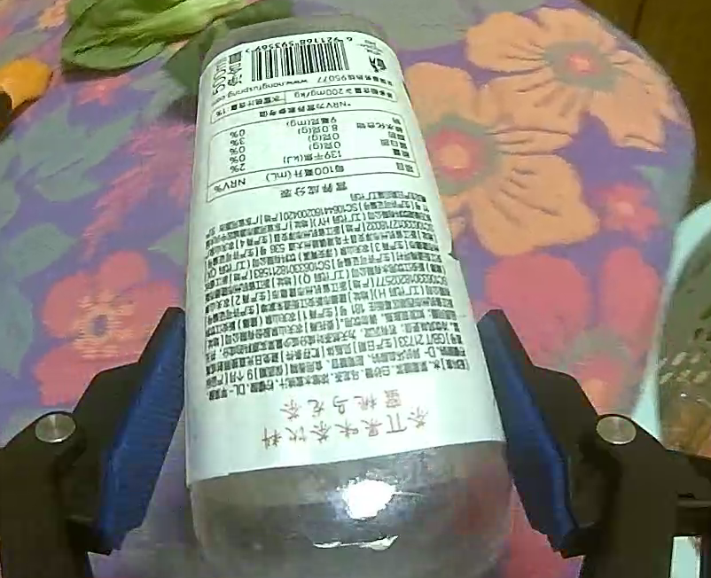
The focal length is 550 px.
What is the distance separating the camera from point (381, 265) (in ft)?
0.336

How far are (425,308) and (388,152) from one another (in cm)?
3.8

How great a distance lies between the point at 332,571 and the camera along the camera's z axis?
3.27 inches

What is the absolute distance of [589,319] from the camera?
16.4cm

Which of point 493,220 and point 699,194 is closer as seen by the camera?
point 493,220

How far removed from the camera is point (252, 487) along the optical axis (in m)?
0.086

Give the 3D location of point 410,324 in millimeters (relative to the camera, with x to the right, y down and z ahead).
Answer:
(10, 6, 97)

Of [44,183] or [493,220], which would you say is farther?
[44,183]

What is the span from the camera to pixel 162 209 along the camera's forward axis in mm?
211

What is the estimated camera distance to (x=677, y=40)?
0.682m

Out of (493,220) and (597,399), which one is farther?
(493,220)

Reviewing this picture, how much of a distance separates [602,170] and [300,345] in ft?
0.515

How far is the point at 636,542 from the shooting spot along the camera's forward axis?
0.193ft

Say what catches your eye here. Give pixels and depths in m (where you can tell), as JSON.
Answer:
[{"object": "peel", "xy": [19, 79], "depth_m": 0.266}, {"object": "clear plastic bottle", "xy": [324, 252]}]

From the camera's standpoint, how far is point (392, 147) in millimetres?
118

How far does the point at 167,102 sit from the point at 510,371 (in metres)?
0.224

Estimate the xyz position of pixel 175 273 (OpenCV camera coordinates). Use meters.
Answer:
(-0.065, -0.004, 0.193)

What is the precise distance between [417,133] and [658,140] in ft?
0.472
